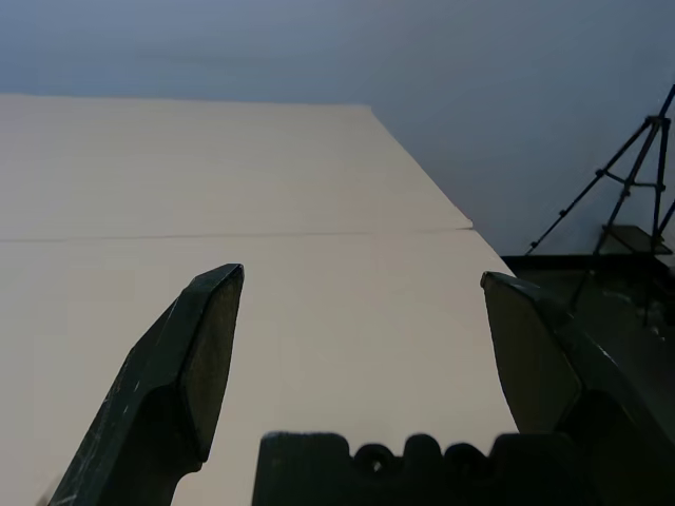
<question>Who's farther from the camera here, the spot at pixel <505, 206> or the spot at pixel <336, 80>? Answer in a sentence.</question>
<answer>Comparing the spot at pixel <336, 80> and the spot at pixel <505, 206>, the more distant object is the spot at pixel <505, 206>.</answer>
<question>Report the depth value at the spot at pixel <32, 51>. Answer in a sentence.</question>
<answer>The camera's distance to the spot at pixel <32, 51> comes out to 90.5 centimeters.</answer>
<question>Which is the more distant of the spot at pixel <399, 40> and the spot at pixel <657, 468>? Answer in a sentence.</question>
<answer>Measured from the camera, the farther of the spot at pixel <399, 40> and the spot at pixel <657, 468> is the spot at pixel <399, 40>.</answer>
<question>Checking: how far is the spot at pixel <97, 248> from my camera right now? Answer in a sentence.</question>
<answer>The camera sees the spot at pixel <97, 248> at a depth of 42.3 centimeters.</answer>
<question>How far are the spot at pixel <336, 80> and the spot at pixel <32, 51> from each other? Answer in a sentence.</question>
<answer>The distance separating the spot at pixel <336, 80> and the spot at pixel <32, 51> is roughly 70.7 centimeters.</answer>
<question>Estimate how far from the lens the spot at pixel <147, 229> is. Answer in a sentence.</question>
<answer>The depth at the spot at pixel <147, 229> is 45.8 centimeters.</answer>
<question>What is the true 3D distance from the spot at pixel <147, 229> to the spot at pixel <97, 248>? Reply in plain English.</question>
<answer>Straight-line distance, the spot at pixel <147, 229> to the spot at pixel <97, 248>: 5.5 centimeters.</answer>
